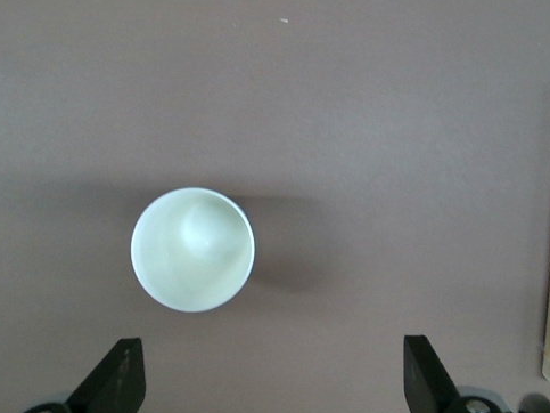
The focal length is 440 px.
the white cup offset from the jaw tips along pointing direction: 18cm
